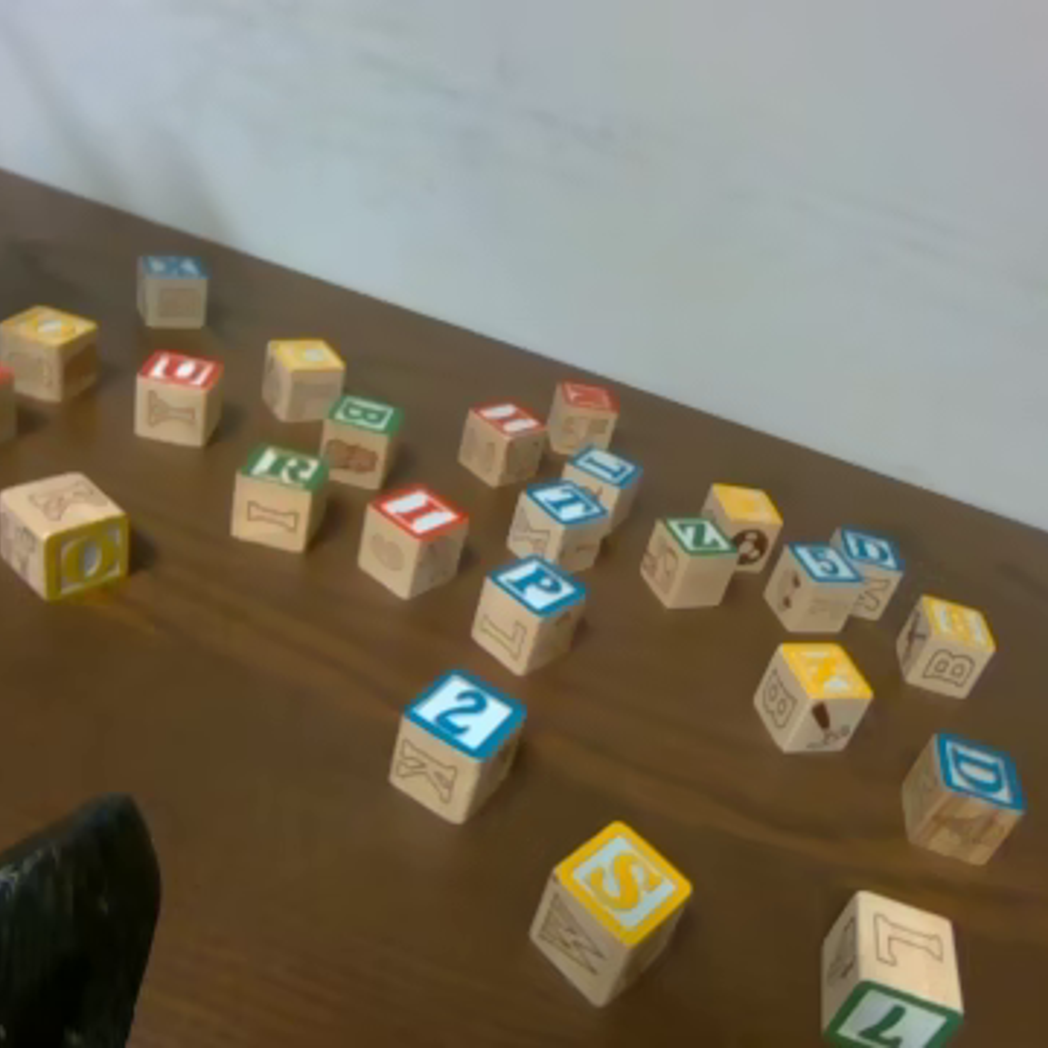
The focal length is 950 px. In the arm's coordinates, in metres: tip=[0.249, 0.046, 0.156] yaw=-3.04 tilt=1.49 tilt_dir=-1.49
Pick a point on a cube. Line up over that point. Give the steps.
Cube: pixel (59, 519)
Spot straight below the gripper: below the picture
Gap right in the picture ≈ -0.159 m
Gap up in the picture ≈ 0.210 m
Picture right, in the arm's axes = (cos(yaw), sin(yaw)) = (cos(-3.04), sin(-3.04)) = (-0.995, -0.101)
Picture up, in the arm's axes = (-sin(yaw), cos(yaw)) = (0.101, -0.995)
Move = gap right · picture right + gap up · picture up = -0.159 · (-0.995, -0.101) + 0.210 · (0.101, -0.995) = (0.179, -0.193) m
Target = tip + move = (0.249, 0.046) + (0.179, -0.193) = (0.428, -0.147) m
Distance to move = √(0.179² + (-0.193)²) = 0.263 m
Lined up already (within 0.02 m)? 0.263 ≥ 0.02, so no
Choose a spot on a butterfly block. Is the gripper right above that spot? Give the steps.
Butterfly block: pixel (810, 694)
Spot straight below the gripper: below the picture
Gap right in the picture ≈ 0.112 m
Gap up in the picture ≈ 0.211 m
Picture right, in the arm's axes = (cos(yaw), sin(yaw)) = (cos(-3.04), sin(-3.04)) = (-0.995, -0.101)
Picture up, in the arm's axes = (-sin(yaw), cos(yaw)) = (0.101, -0.995)
Move = gap right · picture right + gap up · picture up = 0.112 · (-0.995, -0.101) + 0.211 · (0.101, -0.995) = (-0.090, -0.221) m
Target = tip + move = (0.249, 0.046) + (-0.090, -0.221) = (0.159, -0.175) m
Distance to move = √((-0.090)² + (-0.221)²) = 0.239 m
Lined up (within 0.02 m)? 0.239 ≥ 0.02, so no
